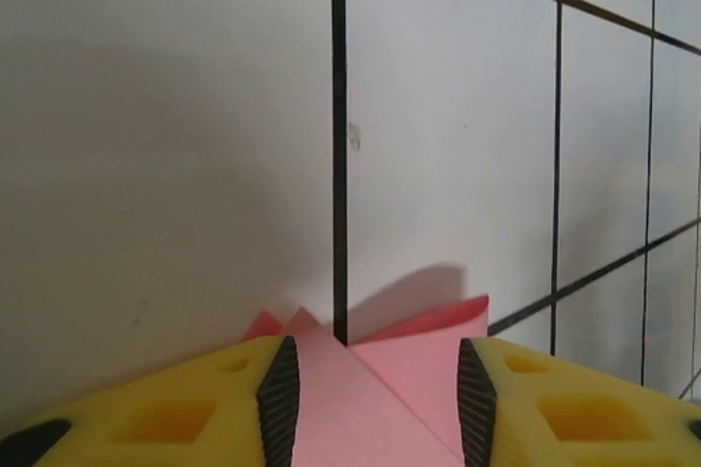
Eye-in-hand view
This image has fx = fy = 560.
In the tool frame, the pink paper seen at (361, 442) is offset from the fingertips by 0.1 inches left, 1.4 inches down and 0.4 inches forward.
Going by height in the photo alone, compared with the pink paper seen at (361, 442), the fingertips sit higher.
